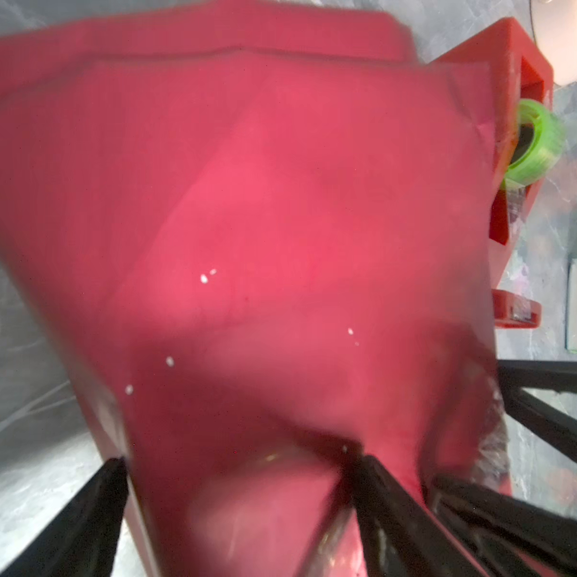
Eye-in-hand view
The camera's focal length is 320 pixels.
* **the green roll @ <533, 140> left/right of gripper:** Right
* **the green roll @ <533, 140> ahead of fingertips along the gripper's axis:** 109 millimeters
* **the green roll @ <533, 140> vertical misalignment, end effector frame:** 79 millimeters up
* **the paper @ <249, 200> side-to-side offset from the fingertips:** 2 millimeters to the right
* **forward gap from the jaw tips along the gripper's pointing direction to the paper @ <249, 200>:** 6 millimeters
